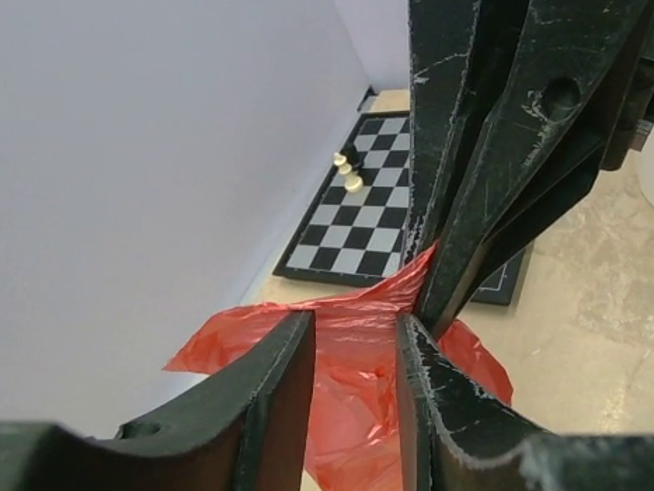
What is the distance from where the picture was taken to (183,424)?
0.259 ft

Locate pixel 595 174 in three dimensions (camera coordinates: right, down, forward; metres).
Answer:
(0.083, -0.022, 0.161)

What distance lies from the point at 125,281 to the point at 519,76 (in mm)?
601

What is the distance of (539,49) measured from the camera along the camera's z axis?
108mm

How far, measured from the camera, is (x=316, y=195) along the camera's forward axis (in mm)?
794

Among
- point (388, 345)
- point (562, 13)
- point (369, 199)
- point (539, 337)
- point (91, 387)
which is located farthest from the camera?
point (369, 199)

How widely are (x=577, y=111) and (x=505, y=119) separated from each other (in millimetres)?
15

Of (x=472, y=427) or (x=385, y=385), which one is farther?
(x=385, y=385)

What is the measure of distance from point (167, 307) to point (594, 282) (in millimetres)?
494

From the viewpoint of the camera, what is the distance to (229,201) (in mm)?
750

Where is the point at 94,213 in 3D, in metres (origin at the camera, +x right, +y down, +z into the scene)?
(-0.246, -0.034, 0.608)

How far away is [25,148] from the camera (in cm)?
54.7

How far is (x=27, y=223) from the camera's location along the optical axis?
1.827ft

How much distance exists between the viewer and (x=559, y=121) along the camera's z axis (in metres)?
0.114

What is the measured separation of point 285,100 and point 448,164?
28.07 inches

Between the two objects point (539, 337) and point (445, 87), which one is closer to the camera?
point (445, 87)

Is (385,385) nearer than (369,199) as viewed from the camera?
Yes

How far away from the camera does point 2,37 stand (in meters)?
0.520

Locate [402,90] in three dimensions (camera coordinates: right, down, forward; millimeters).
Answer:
(127, -261, 910)

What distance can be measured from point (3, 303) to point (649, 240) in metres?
0.644

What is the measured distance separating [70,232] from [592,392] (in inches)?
21.13

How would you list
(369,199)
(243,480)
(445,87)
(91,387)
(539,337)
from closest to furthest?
(243,480) < (445,87) < (539,337) < (91,387) < (369,199)

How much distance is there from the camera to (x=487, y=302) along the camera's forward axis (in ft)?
1.860
